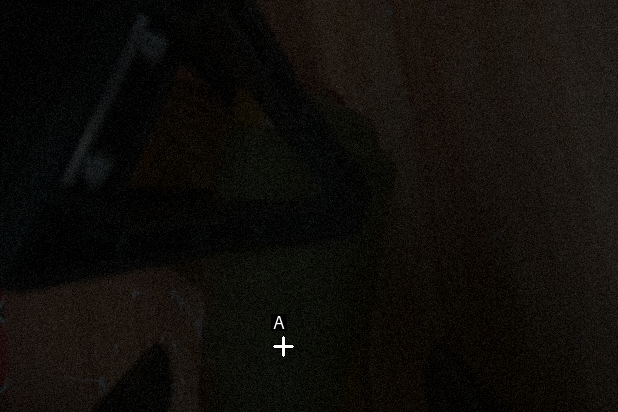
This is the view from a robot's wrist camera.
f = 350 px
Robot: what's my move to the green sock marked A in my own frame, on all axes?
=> 0.1 inches left, 0.4 inches up, 0.1 inches back
